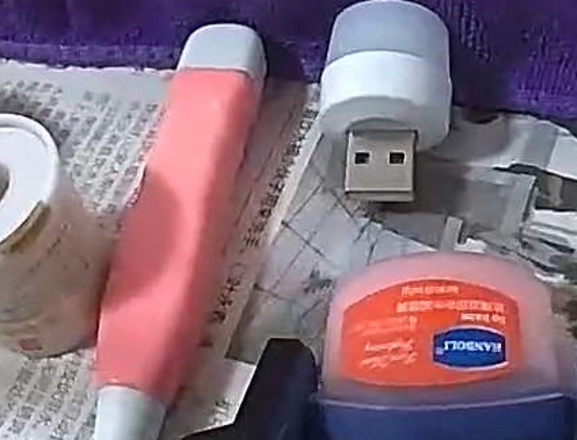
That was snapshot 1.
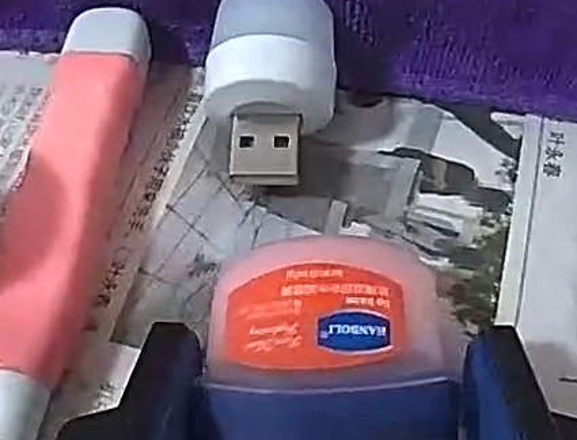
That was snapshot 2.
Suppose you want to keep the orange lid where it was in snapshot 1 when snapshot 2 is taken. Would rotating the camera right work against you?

yes

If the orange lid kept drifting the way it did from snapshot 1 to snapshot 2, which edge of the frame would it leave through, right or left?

left

